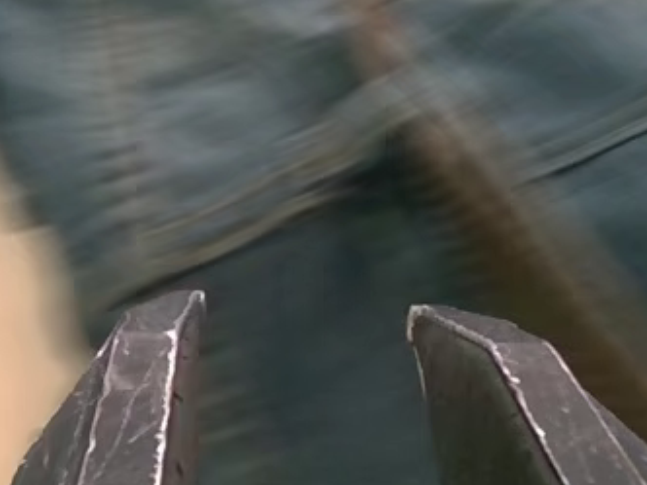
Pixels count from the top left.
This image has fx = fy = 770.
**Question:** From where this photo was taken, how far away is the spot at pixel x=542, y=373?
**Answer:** 7.8 cm

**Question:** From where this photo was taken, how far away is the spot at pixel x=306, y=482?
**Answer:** 15.0 cm

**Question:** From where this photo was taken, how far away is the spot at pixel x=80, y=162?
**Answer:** 19.9 cm

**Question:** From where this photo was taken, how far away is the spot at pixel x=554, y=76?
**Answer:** 23.2 cm

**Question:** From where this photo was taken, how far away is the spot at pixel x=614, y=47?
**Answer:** 24.3 cm

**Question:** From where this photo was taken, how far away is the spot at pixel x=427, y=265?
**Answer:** 18.7 cm

